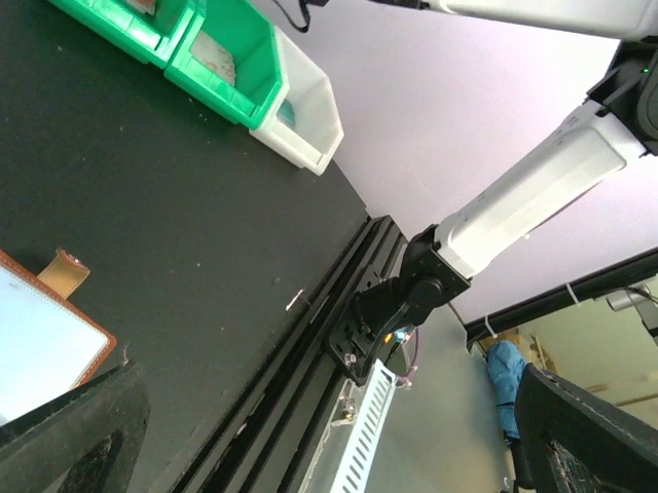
What's the depth of the surface at (577, 334) in this frame, in mm?
Answer: 2598mm
Range to the surface at (355, 375), in mm?
Answer: 441mm
What distance separates the surface at (254, 151) from the camera, in mm?
Answer: 510mm
Tell me the distance between the camera and the surface at (16, 249). I need it in mm.
Answer: 247mm
the depth at the surface at (95, 416), in mm?
Answer: 75mm
